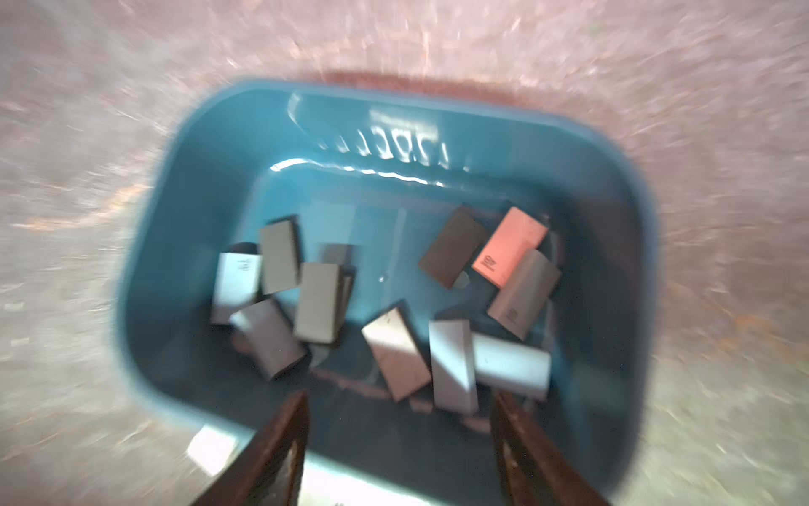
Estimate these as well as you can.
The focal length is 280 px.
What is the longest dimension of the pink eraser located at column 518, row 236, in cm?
roughly 4.5 cm

